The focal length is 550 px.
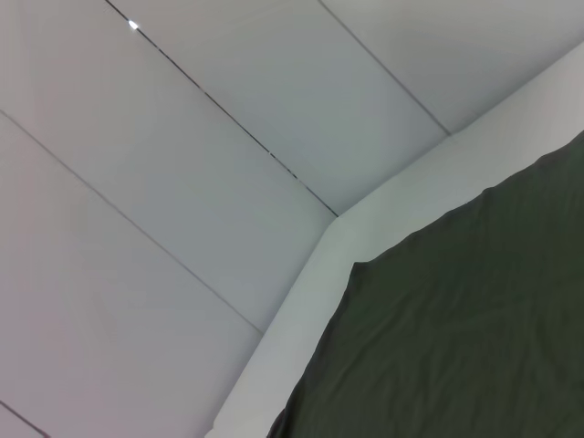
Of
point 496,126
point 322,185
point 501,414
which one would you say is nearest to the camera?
point 501,414

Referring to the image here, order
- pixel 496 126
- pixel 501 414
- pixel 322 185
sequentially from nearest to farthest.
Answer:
1. pixel 501 414
2. pixel 496 126
3. pixel 322 185

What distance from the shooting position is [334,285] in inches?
38.98

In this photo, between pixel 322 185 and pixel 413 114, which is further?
pixel 322 185

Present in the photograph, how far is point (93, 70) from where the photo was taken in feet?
3.946

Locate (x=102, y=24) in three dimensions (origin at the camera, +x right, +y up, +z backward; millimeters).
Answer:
(-442, 447, -1266)

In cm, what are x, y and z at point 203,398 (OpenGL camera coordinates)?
(-17.2, -32.7, -102.5)

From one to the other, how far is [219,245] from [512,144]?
0.632 meters

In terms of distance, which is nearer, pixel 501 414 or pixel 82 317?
pixel 501 414

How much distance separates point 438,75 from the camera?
1024 mm

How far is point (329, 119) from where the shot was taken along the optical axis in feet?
3.967

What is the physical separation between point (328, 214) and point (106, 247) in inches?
21.87

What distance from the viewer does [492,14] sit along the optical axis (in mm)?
912

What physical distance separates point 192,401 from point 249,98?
2.209ft

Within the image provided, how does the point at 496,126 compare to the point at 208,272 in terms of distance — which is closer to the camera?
the point at 496,126

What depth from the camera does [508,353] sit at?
0.460m

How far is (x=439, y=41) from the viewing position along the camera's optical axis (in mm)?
983

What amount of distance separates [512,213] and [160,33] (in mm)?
952

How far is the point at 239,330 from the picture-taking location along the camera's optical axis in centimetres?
112.4

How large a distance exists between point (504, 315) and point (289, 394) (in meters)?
0.380

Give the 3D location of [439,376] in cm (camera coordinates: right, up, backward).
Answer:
(13.2, -14.4, -51.6)

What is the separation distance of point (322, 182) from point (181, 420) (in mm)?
631

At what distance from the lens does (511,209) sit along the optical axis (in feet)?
2.127
